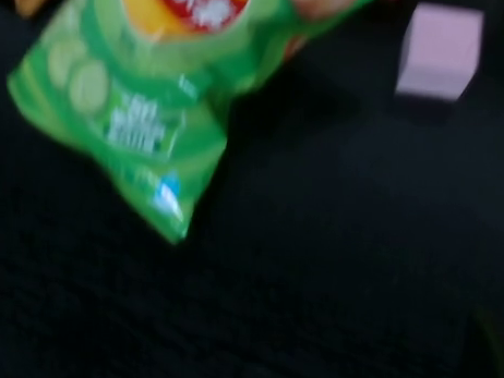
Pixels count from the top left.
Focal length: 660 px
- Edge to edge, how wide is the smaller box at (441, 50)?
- 41 millimeters
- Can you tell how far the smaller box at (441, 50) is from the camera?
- 370 millimeters
